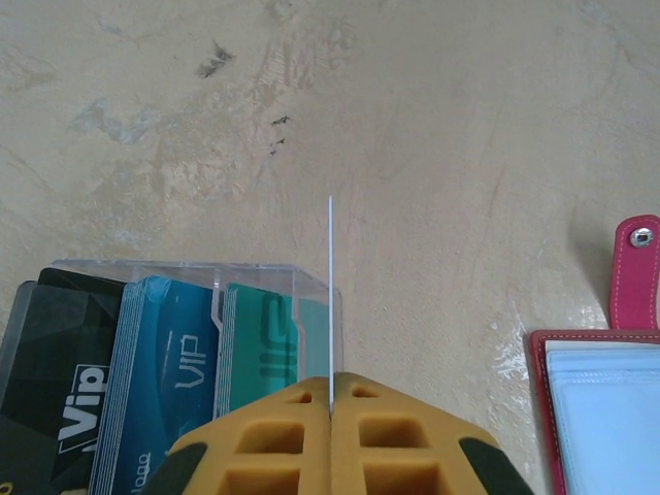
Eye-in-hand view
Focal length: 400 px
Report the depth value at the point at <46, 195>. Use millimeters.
Maybe 253 millimeters.
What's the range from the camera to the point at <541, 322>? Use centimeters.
Depth: 20.3 centimeters.
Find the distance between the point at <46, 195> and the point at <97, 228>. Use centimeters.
Somewhere around 4.6 centimeters.
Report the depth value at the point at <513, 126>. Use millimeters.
Roughly 250 millimeters.
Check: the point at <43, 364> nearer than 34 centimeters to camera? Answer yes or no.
Yes
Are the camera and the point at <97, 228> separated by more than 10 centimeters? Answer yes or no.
Yes
